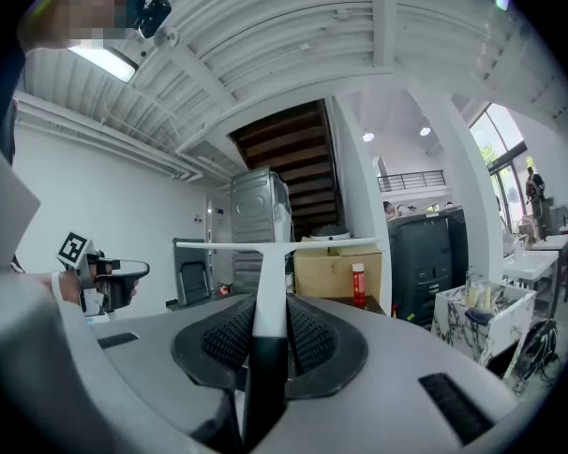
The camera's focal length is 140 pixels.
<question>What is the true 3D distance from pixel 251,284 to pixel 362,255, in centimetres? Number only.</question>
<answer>101</answer>
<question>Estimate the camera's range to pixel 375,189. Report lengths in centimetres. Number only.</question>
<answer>97</answer>
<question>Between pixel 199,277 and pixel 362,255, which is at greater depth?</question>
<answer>pixel 199,277</answer>
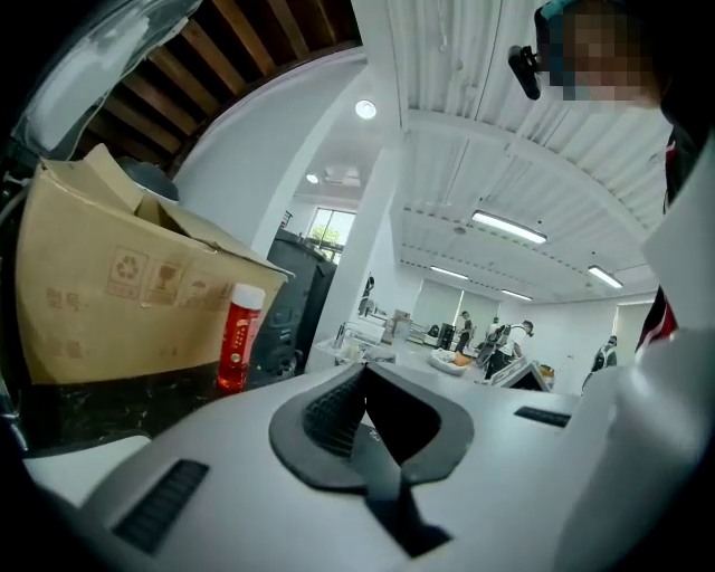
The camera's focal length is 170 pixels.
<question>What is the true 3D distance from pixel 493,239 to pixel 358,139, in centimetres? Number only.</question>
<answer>294</answer>
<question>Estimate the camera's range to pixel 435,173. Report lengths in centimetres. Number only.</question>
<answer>194</answer>
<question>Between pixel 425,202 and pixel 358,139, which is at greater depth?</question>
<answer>pixel 425,202</answer>
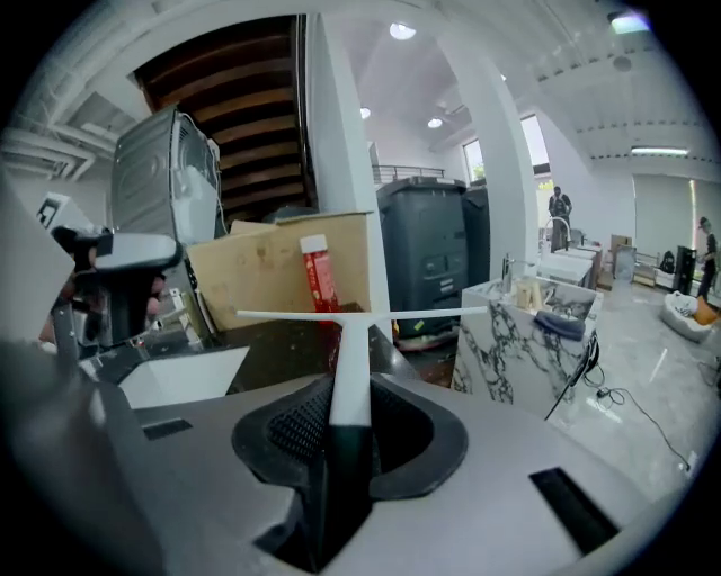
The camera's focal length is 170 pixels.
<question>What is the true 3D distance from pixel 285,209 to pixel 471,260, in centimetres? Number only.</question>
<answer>144</answer>
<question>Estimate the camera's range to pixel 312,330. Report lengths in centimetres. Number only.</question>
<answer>38</answer>
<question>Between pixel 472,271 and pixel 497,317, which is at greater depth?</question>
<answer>pixel 472,271</answer>
